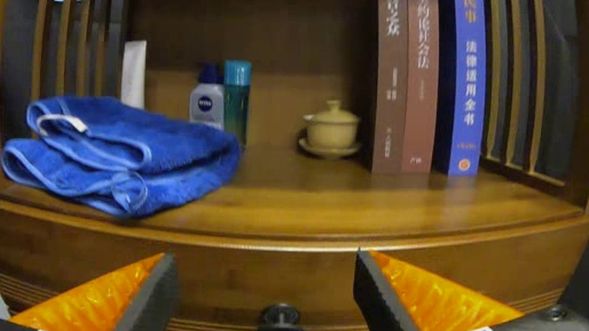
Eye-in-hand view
The countertop seen at <330, 202> is how far from the camera?
A. 23.1 centimetres
B. 33.4 centimetres
C. 48.2 centimetres

B. 33.4 centimetres

The point at <523, 123> is how far from the camera?
A. 130.9 centimetres
B. 72.2 centimetres
C. 21.9 centimetres
D. 39.8 centimetres

D. 39.8 centimetres

The point at <323, 37> is how far from the camera?
A. 54.9 centimetres
B. 30.0 centimetres

A. 54.9 centimetres

